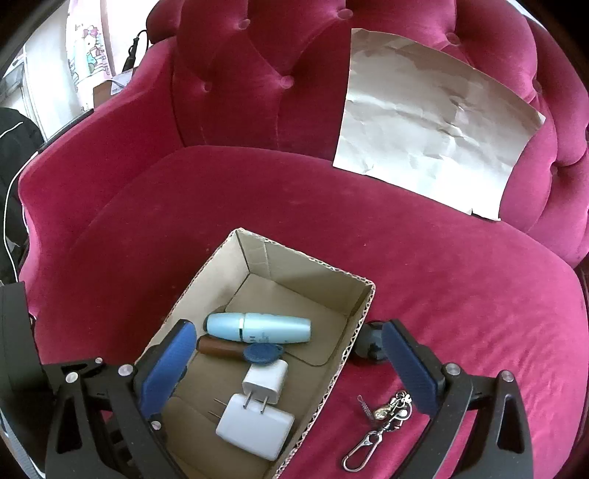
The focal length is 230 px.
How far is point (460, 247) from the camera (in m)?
0.24
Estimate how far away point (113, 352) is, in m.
0.18
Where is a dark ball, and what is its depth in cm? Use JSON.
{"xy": [368, 343], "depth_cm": 15.7}
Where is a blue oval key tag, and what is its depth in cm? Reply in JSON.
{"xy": [262, 354], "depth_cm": 16.0}
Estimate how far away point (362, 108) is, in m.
0.28
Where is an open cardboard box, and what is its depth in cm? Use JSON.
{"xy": [258, 254], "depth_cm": 19.5}
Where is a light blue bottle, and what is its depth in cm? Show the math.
Position in the image: (258, 328)
Endpoints: (257, 343), (258, 312)
Apparent span = √((258 - 257)² + (343 - 312)²) = 31 px
True span ≈ 2.5 cm
Distance = focal length · true span / apparent span = 230 · 2.5 / 31 = 18.5 cm
